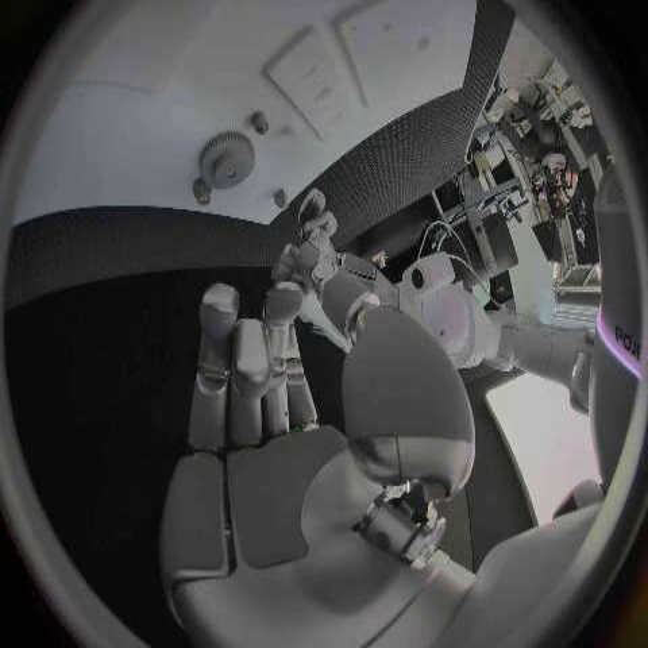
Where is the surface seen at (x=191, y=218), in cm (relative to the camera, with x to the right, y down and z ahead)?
(-17.8, -11.8, 20.1)

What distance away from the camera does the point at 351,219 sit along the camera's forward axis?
492 millimetres

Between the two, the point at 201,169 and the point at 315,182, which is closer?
the point at 201,169

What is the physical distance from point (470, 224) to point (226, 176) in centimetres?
128.5

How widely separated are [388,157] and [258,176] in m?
0.239

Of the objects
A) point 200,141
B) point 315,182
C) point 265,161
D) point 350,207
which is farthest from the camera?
point 350,207

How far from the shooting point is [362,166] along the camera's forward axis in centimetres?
27.9

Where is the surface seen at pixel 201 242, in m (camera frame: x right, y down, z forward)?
(-0.200, -0.111, 0.261)

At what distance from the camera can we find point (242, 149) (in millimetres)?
142

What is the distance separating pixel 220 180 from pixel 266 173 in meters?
0.073

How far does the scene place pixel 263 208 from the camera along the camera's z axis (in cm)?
26.9

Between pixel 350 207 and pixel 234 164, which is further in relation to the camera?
pixel 350 207

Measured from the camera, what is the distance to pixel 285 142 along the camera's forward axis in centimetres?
17.2

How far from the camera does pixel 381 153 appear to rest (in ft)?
0.841

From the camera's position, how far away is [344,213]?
438 millimetres

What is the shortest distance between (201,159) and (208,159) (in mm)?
16

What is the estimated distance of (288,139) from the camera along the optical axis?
0.169 meters

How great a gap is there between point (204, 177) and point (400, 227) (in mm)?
1259

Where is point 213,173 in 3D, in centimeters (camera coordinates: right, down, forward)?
(-10.9, -12.4, 14.6)

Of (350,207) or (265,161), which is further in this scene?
(350,207)

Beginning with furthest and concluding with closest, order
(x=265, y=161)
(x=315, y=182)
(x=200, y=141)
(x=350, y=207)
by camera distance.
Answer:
(x=350, y=207) > (x=315, y=182) > (x=265, y=161) > (x=200, y=141)

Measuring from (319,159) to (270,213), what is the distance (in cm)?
11.4

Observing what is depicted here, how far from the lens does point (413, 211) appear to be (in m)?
1.047
